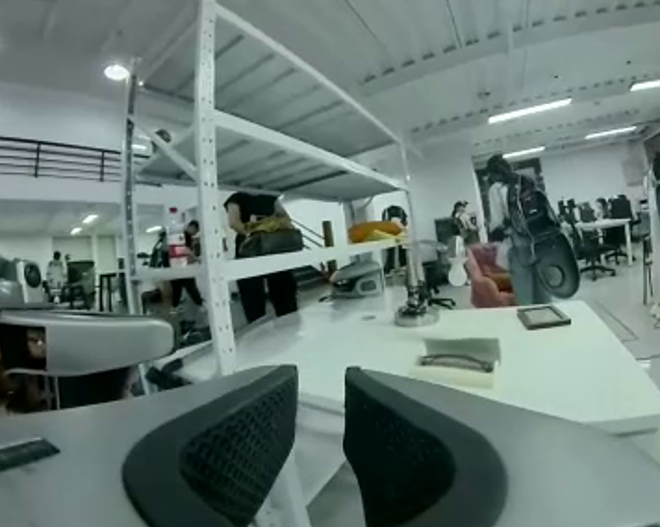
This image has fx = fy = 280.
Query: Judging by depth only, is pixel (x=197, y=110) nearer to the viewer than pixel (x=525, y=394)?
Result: no
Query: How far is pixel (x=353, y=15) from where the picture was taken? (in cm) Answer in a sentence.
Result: From the viewpoint of this photo, pixel (x=353, y=15) is 181.2 cm away.
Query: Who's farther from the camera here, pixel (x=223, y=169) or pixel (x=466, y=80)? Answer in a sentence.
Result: Ranking pixel (x=223, y=169) and pixel (x=466, y=80) by depth, the farther comes out as pixel (x=466, y=80).
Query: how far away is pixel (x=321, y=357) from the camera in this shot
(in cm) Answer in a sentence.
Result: Pixel (x=321, y=357) appears at a camera distance of 71.7 cm.
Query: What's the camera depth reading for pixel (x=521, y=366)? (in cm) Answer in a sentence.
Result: Looking through the camera, pixel (x=521, y=366) is about 47.5 cm away.
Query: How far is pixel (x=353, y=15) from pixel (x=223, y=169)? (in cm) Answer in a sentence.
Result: The vector from pixel (x=353, y=15) to pixel (x=223, y=169) has a length of 189.6 cm.
